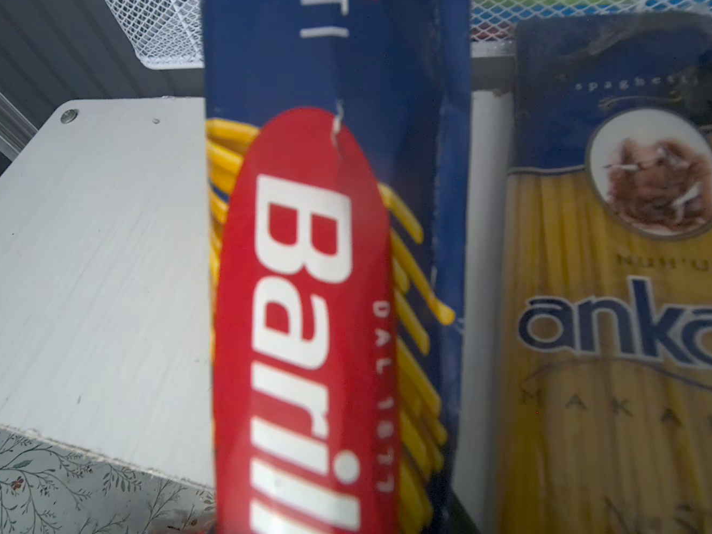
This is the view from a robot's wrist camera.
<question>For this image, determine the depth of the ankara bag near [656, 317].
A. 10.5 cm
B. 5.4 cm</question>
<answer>A</answer>
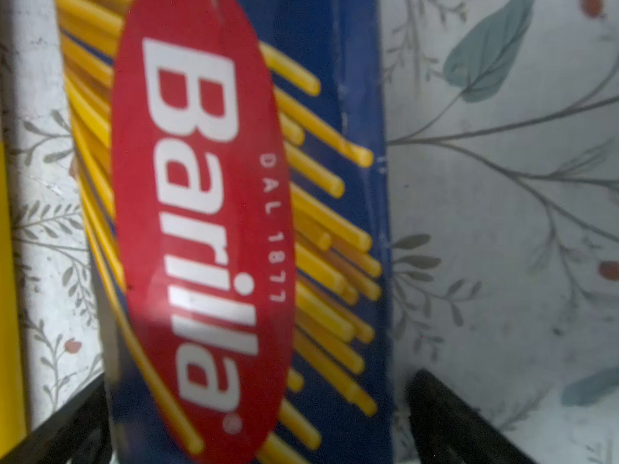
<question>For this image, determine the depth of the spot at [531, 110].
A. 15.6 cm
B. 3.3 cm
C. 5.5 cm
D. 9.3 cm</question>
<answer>D</answer>
